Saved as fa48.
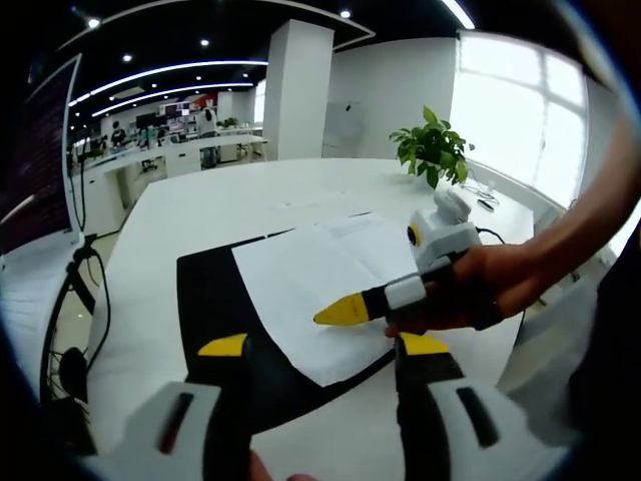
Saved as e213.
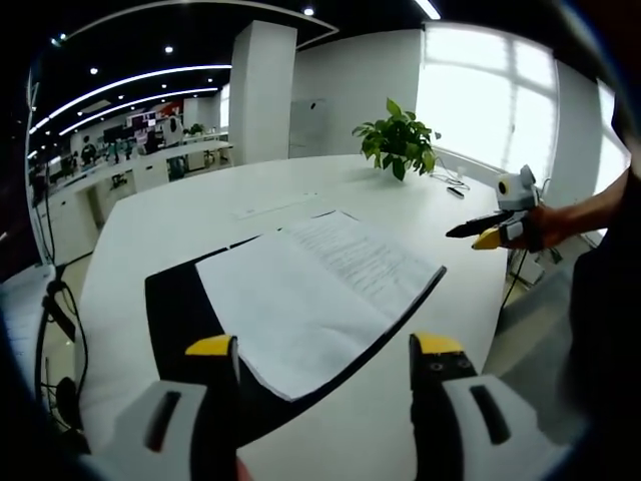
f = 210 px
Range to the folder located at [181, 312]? Around 0.8 feet.
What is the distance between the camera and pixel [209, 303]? Around 0.9 feet.
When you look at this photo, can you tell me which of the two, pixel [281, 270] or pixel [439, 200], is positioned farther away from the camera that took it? Pixel [439, 200].
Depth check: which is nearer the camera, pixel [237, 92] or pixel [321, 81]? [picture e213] Pixel [237, 92].
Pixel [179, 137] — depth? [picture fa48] Around 9.4 feet.
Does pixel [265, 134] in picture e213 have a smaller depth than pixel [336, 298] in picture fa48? No.
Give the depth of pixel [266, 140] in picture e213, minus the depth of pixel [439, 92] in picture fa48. 2.8 feet.
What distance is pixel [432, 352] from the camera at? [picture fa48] Around 0.3 feet.
